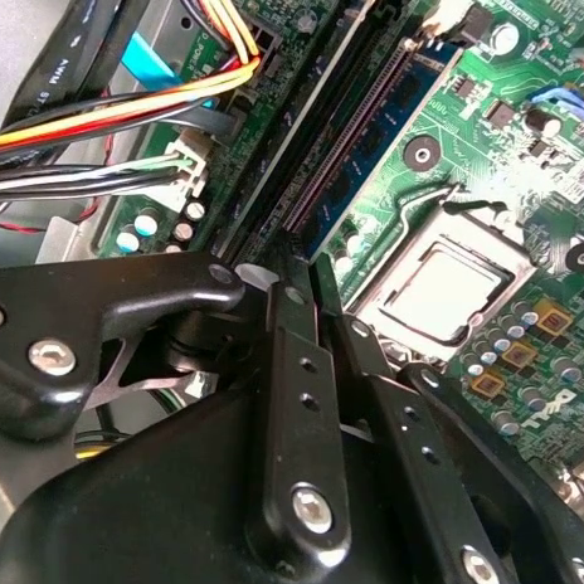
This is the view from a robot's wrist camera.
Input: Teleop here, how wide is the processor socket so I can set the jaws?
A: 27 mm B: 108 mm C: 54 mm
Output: C
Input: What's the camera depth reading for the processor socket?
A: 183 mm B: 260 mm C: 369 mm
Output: A
